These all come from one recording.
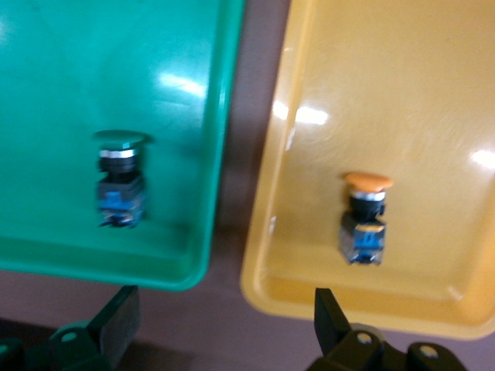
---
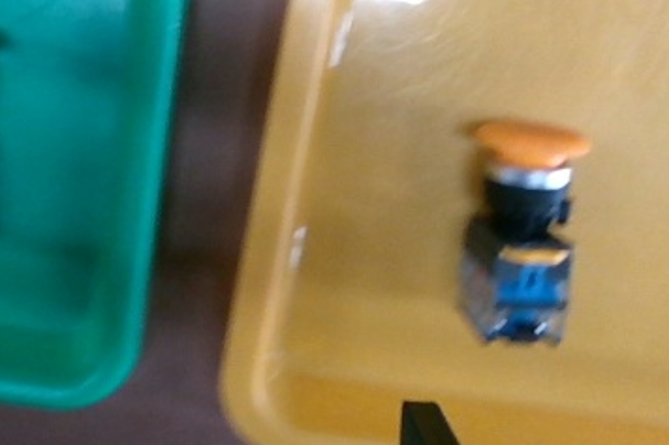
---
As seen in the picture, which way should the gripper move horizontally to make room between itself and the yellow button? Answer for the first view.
left
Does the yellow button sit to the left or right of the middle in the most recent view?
right
